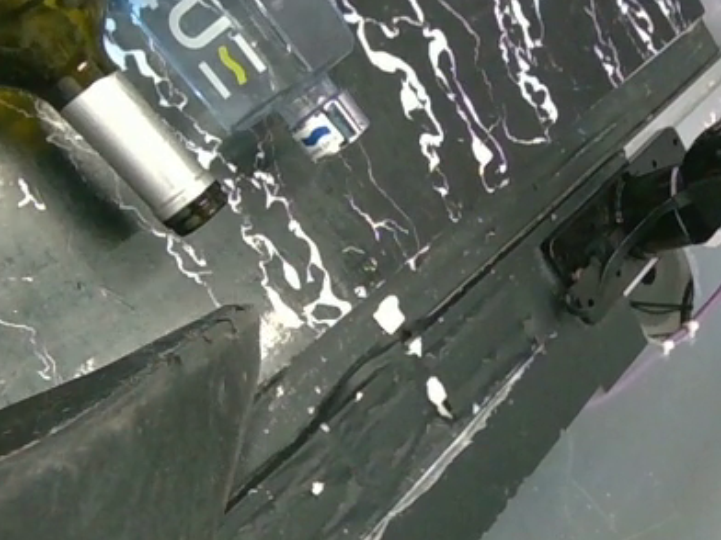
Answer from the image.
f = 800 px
Prompt: How much farther into the scene does the point at (350, 193) lie than the point at (124, 236), in meters?
Response: 0.069

Prompt: Pick the nearer of the point at (149, 414) and the point at (389, 92).
Response: point at (149, 414)

Prompt: what's the real distance the point at (197, 439) to the point at (149, 414)
(in meters)
Response: 0.018

